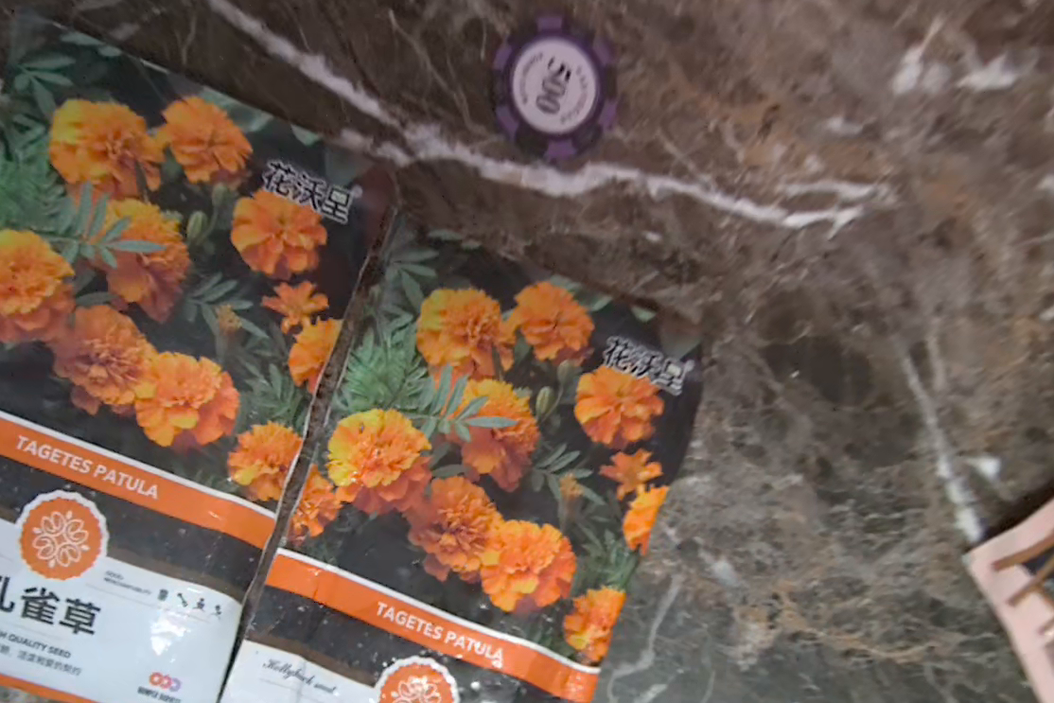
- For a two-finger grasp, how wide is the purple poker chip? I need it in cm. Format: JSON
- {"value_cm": 3.9}
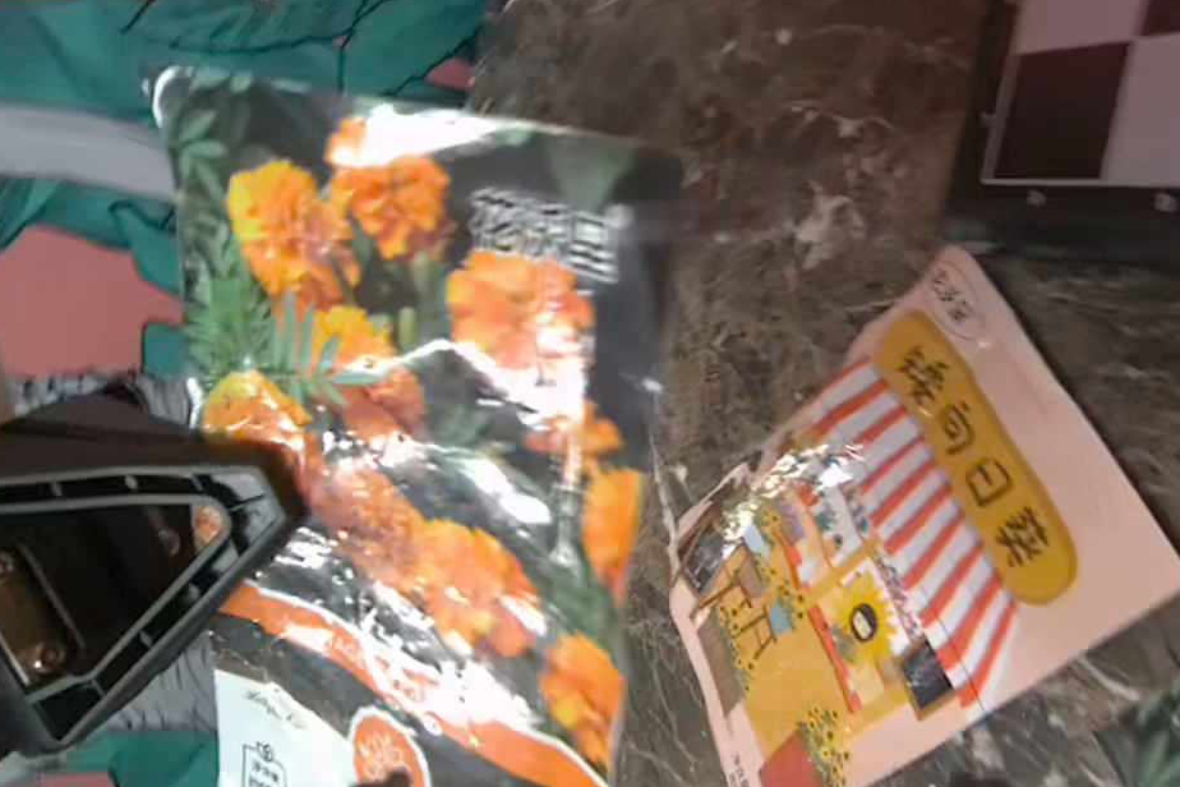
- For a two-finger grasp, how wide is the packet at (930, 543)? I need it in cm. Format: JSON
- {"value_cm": 10.7}
